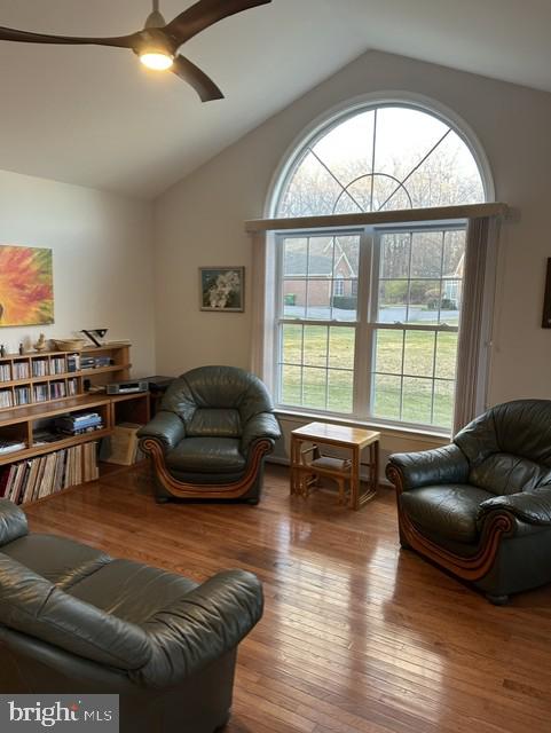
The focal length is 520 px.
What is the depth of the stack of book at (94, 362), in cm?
497.3
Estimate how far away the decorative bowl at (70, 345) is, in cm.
460.9
